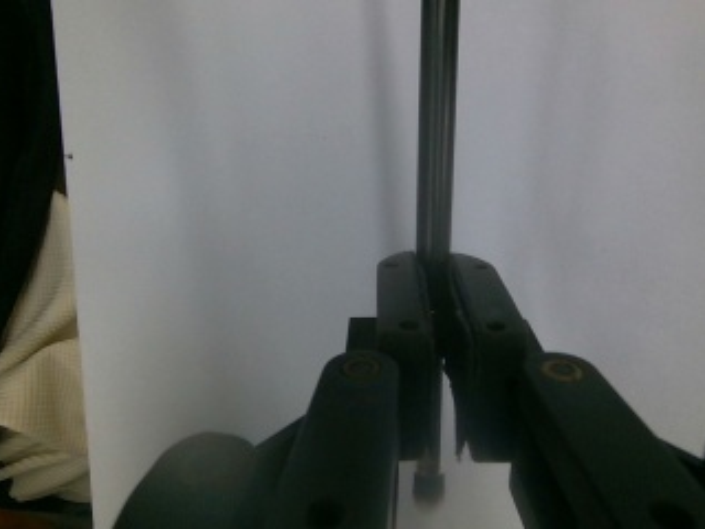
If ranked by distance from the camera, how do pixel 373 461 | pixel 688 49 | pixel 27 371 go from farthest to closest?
pixel 27 371 > pixel 688 49 > pixel 373 461

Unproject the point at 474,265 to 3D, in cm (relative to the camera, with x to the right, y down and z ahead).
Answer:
(2.6, 0.0, 9.9)

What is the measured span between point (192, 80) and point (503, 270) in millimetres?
123

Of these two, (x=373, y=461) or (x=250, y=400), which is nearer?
(x=373, y=461)

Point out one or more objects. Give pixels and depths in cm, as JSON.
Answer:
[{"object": "pen", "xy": [435, 133], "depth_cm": 9.5}]

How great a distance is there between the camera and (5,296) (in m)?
0.242

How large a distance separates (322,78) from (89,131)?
84 millimetres

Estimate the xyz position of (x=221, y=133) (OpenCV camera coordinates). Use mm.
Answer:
(-44, -45, 166)

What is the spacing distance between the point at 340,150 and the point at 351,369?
104 millimetres

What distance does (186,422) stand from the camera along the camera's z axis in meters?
0.170

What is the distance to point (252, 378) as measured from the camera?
16.6 centimetres

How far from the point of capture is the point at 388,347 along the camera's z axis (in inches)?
3.00

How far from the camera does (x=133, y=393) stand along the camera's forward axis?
173mm

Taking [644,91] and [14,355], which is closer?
[644,91]

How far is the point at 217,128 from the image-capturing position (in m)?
0.166

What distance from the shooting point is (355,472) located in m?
0.052

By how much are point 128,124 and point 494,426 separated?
157 mm

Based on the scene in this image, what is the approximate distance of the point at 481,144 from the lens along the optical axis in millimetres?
152
